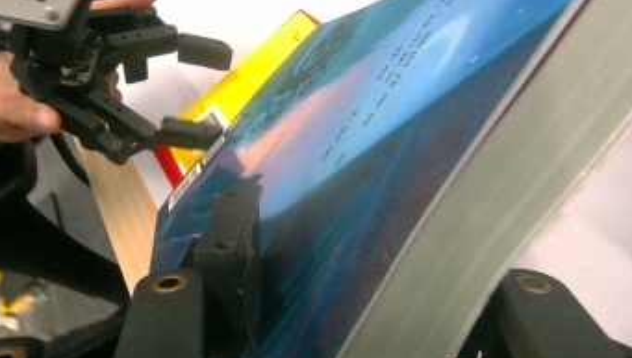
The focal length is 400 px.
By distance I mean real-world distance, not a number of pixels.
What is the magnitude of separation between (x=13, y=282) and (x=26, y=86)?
153.1 centimetres

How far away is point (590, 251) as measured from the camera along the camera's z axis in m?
0.205

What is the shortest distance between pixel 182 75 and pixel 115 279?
1.069 ft

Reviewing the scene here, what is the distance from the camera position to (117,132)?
250mm

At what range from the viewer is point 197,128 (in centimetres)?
25.8

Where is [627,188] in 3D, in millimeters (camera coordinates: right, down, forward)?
(154, 5, 210)

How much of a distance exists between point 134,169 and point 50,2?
206 millimetres

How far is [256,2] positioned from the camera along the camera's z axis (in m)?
0.381

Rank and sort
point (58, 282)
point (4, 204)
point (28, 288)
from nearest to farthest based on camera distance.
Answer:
point (4, 204) → point (58, 282) → point (28, 288)

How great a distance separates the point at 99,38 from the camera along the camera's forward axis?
10.19 inches

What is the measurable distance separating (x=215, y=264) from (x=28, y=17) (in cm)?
19.6

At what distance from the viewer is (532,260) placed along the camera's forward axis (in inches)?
8.35

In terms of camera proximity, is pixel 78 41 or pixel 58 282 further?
pixel 58 282

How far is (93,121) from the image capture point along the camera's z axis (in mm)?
238

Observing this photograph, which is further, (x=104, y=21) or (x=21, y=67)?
(x=104, y=21)

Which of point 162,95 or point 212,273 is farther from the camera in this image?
point 162,95

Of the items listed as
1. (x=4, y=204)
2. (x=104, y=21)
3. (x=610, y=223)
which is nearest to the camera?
(x=610, y=223)

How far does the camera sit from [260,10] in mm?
375

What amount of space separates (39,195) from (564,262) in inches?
71.05

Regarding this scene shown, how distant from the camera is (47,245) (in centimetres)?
44.0

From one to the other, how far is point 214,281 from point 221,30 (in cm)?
35.7

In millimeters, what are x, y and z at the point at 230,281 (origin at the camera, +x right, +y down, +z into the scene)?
(-17, 20, 76)

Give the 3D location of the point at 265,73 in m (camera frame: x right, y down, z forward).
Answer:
(-0.038, -0.078, 0.299)
